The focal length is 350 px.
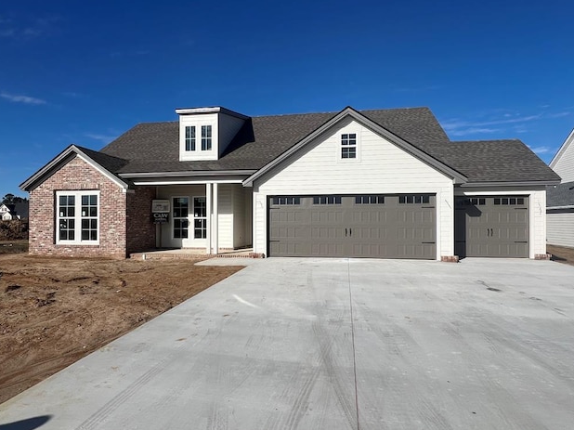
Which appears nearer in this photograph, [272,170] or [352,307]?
[352,307]

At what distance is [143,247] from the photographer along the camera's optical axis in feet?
51.8

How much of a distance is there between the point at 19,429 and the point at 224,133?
49.6ft

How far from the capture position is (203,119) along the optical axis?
54.1ft

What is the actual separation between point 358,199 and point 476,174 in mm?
4932

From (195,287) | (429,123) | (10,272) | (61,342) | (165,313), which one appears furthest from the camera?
(429,123)

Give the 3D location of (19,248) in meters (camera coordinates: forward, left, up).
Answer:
(19.25, 14.83, -1.85)

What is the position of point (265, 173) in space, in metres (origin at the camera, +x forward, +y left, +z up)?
(13.85, 0.87, 1.65)

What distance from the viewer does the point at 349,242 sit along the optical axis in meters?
13.6

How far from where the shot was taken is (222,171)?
561 inches

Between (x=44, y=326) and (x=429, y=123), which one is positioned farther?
(x=429, y=123)

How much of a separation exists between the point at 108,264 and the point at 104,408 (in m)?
10.8

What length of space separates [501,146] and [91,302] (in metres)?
17.3

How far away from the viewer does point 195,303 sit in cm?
696

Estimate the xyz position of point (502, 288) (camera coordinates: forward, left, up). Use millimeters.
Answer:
(8414, -5157, -1753)

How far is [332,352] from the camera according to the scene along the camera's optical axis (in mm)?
4542

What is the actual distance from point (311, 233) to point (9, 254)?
567 inches

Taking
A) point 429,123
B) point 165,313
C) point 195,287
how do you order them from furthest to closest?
point 429,123
point 195,287
point 165,313

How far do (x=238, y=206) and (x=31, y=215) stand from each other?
902 cm

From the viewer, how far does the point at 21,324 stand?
5.66m

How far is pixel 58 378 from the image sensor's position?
3764 millimetres

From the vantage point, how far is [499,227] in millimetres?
13896

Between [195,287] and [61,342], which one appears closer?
[61,342]
